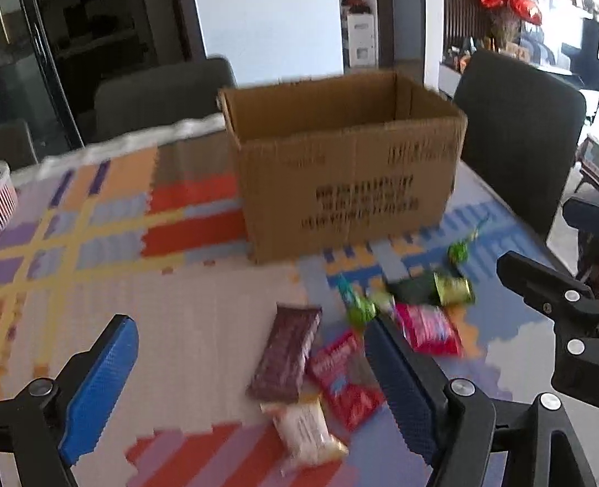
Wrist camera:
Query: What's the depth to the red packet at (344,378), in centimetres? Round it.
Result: ~26 centimetres
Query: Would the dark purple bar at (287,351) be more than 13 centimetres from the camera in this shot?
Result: Yes
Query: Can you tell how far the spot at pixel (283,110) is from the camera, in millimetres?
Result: ~393 millimetres
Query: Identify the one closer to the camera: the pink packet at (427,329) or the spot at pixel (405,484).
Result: The spot at pixel (405,484)
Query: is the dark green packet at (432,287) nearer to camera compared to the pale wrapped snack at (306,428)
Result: No
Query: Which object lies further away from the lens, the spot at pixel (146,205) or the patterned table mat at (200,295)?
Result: The spot at pixel (146,205)
